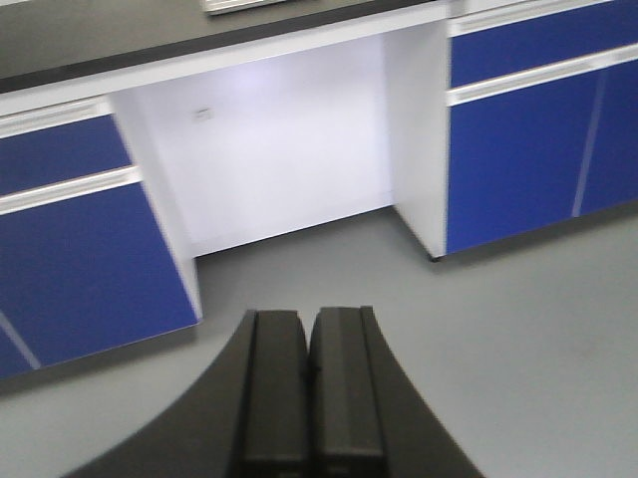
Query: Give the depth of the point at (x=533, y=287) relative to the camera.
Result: 126.3 cm or so.
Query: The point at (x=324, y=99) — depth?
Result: The point at (x=324, y=99) sits about 133.2 cm away.
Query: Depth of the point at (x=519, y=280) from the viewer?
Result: I'd say 128.9 cm.
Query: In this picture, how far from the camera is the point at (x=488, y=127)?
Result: It's 110.5 cm away.
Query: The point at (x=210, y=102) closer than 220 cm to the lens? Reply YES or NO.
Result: YES.
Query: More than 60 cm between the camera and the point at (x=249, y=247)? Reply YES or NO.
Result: YES.
